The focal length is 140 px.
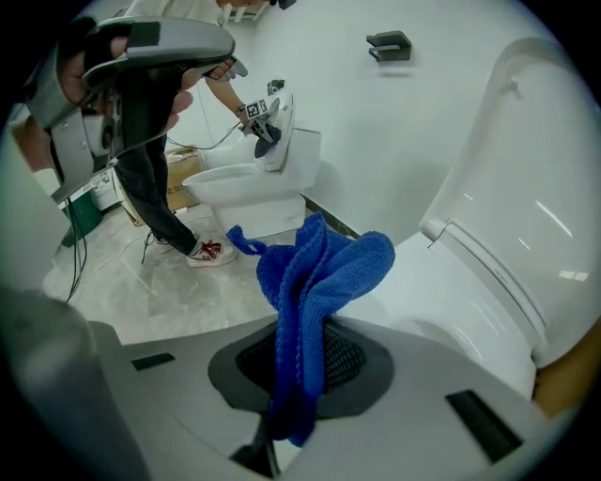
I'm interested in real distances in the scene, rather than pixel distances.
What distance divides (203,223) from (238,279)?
2.213 feet

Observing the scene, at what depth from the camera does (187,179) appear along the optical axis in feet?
1.905

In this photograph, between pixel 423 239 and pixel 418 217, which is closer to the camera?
pixel 423 239

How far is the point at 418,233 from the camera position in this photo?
23.7cm

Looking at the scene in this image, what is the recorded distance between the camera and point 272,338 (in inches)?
2.94

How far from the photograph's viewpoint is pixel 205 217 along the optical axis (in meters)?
1.020

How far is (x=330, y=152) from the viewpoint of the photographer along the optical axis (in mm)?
839

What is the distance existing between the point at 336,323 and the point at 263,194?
2.556ft

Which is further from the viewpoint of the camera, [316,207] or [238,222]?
[316,207]

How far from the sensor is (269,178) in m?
0.710

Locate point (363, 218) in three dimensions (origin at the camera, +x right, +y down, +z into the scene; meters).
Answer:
(0.339, -0.129, 0.782)

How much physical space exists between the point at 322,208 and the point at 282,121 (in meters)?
0.641

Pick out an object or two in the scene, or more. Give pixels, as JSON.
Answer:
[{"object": "cloth", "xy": [319, 271]}, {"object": "seat", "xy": [442, 301]}, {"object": "lid", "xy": [535, 188]}]

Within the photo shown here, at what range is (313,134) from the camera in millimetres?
639

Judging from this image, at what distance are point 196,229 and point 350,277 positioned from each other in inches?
46.58

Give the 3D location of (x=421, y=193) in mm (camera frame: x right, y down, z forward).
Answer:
(488, -197, 481)

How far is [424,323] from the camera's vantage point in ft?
0.418

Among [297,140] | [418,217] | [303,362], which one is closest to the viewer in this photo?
[303,362]
